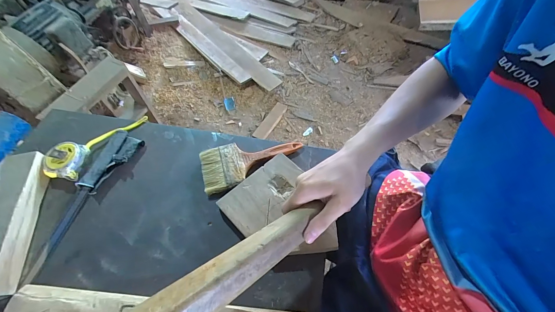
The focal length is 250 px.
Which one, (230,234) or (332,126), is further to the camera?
(332,126)

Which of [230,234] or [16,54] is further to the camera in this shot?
[16,54]

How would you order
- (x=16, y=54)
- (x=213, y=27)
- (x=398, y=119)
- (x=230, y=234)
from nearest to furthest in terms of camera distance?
(x=398, y=119)
(x=230, y=234)
(x=16, y=54)
(x=213, y=27)

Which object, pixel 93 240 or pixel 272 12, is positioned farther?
pixel 272 12

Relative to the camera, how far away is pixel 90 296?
1.121 feet

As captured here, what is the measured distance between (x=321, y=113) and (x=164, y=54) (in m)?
1.210

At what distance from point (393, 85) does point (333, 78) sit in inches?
14.90

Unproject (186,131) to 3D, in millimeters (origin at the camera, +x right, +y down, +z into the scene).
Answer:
(-188, -50, 524)

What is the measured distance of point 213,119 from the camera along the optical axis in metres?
1.562

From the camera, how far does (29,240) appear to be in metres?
0.411

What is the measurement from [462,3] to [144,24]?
214.2 centimetres

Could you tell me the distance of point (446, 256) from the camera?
32.2 centimetres

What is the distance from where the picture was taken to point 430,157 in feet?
4.208

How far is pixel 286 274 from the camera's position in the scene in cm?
37.5

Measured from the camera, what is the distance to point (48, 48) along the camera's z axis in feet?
3.540

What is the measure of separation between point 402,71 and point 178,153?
5.327ft

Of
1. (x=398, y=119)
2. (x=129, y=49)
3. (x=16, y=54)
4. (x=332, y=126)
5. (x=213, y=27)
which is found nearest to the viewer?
(x=398, y=119)

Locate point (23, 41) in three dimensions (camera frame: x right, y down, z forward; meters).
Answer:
(-1.020, -0.459, 1.019)

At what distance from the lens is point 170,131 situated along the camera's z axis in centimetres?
52.6

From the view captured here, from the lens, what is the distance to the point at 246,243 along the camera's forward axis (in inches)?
12.03

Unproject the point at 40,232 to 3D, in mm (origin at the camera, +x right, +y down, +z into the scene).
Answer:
(-395, 128, 423)

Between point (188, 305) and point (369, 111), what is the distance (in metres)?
1.460

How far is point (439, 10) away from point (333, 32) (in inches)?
27.17
